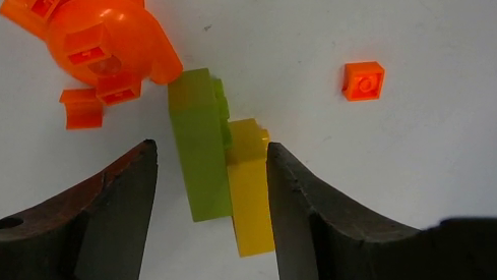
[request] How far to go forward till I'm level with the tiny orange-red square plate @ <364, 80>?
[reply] 0.045m
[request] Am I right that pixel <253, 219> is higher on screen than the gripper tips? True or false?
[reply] False
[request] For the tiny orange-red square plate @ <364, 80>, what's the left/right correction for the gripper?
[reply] Right 0.070m
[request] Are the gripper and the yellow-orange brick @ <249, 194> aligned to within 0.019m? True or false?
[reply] False
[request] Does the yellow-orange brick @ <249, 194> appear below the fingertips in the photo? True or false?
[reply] True
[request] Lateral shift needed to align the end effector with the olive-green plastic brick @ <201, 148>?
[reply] Left 0.004m
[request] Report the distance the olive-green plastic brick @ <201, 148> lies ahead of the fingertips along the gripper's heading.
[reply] 0.009m
